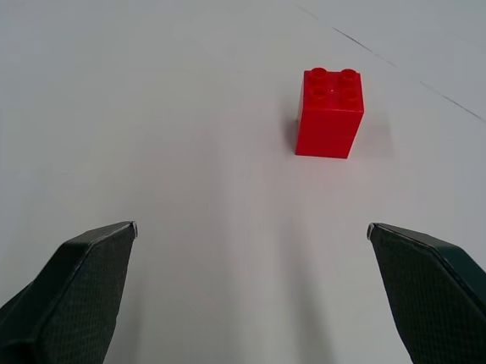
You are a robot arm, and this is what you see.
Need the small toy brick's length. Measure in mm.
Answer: about 47 mm
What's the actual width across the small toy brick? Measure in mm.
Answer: about 32 mm
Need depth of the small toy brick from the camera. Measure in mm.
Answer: about 170 mm
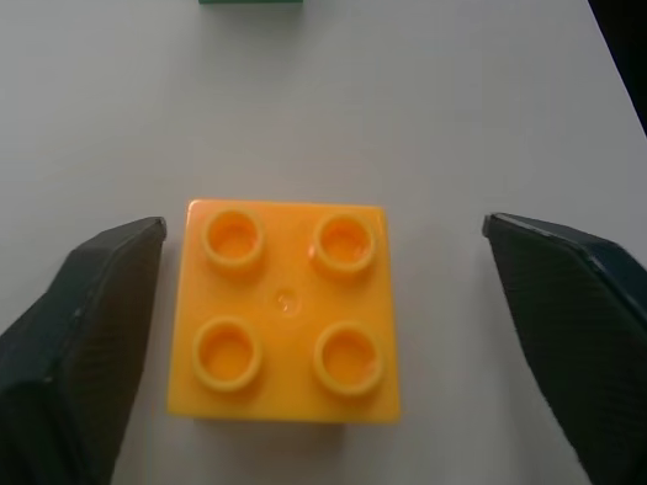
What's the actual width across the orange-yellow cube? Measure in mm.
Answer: about 34 mm
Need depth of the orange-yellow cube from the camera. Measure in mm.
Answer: about 75 mm
